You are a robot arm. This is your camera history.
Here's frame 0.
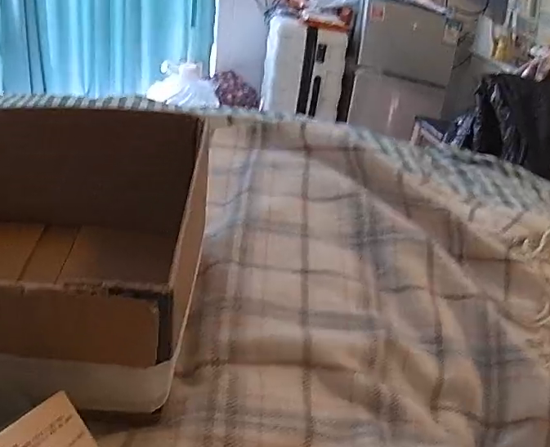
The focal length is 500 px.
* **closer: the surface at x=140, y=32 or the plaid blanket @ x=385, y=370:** The plaid blanket @ x=385, y=370
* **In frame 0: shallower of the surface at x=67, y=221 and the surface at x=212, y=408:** The surface at x=212, y=408
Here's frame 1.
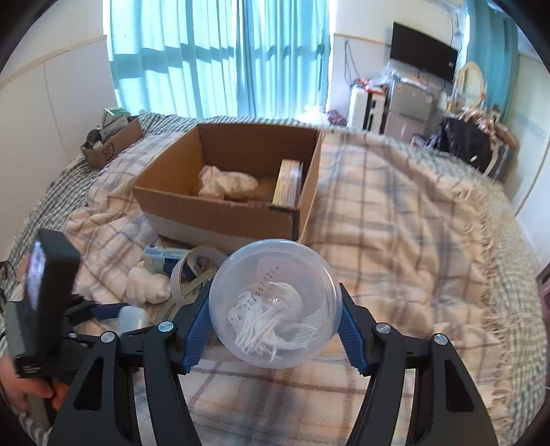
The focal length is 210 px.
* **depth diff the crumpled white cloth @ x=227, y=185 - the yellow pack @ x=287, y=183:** 1.9 inches
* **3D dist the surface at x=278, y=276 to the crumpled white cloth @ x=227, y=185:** 9.6 inches
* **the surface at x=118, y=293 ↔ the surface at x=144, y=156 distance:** 14.4 inches
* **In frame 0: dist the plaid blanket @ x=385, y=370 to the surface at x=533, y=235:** 9.2 inches
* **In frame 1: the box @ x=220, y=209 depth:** 7.9 inches
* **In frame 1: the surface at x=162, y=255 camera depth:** 9.2 inches
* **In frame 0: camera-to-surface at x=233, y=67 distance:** 88.9 inches
